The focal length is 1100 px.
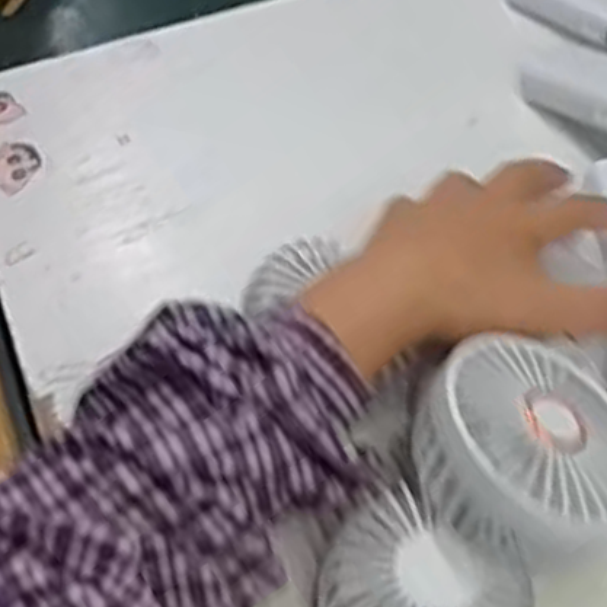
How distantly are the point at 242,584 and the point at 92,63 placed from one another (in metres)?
0.386

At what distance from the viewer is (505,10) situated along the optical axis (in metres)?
0.703

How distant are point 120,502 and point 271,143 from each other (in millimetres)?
291

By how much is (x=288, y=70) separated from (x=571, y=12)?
178mm

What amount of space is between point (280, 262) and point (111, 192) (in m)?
0.134

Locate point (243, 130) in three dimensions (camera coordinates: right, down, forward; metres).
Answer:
(-0.035, -0.102, 0.639)

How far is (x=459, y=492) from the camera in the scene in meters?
0.408

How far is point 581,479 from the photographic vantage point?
40.9 cm

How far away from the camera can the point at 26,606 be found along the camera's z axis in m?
0.369

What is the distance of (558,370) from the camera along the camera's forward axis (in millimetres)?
450

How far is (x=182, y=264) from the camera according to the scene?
581 millimetres

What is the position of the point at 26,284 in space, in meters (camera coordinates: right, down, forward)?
(-0.143, -0.010, 0.569)

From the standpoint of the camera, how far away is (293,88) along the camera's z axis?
2.173ft

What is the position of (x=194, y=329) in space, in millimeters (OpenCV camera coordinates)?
(-42, 9, 423)

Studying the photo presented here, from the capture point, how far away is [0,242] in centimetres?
58.5

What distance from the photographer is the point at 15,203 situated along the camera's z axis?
60.3cm
